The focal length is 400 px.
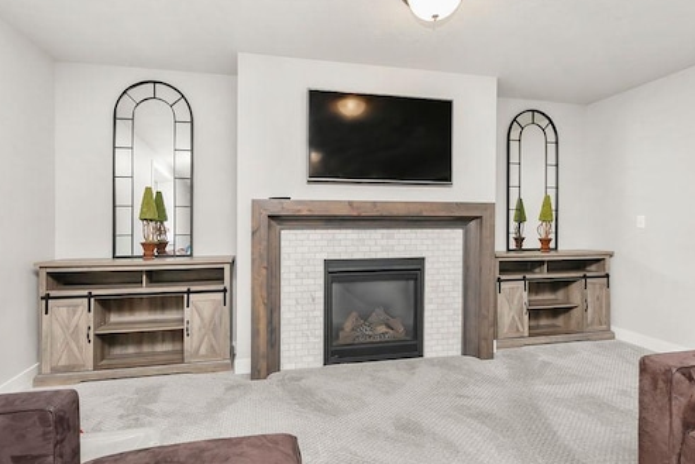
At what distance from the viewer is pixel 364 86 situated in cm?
340

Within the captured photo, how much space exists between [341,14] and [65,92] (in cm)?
247

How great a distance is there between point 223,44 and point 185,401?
2.57 m

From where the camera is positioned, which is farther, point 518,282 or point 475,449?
point 518,282

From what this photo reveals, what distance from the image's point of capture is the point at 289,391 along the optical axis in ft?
9.09

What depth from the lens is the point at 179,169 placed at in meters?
3.61

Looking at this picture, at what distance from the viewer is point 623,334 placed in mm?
3939

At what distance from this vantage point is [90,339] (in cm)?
297

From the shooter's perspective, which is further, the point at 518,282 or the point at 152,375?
the point at 518,282

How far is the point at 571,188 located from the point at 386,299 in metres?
2.62

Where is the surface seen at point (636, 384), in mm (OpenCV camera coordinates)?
(2072, 1093, 2790)

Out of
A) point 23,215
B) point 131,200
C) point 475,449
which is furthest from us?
point 131,200

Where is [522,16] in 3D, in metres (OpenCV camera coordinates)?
(1.13, -1.39, 2.62)

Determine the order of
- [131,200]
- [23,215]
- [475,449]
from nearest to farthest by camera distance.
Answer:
1. [475,449]
2. [23,215]
3. [131,200]

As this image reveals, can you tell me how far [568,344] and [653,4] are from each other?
2.83 metres

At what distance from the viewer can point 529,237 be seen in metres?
4.34

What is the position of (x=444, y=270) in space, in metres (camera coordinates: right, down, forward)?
(0.88, 0.35, 3.58)

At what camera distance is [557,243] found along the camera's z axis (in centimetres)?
442

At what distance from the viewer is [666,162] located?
3.61 metres

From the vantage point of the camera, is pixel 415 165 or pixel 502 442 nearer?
pixel 502 442

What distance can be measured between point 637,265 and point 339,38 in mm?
3495

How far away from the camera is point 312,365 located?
10.7 ft

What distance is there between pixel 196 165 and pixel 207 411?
215 centimetres
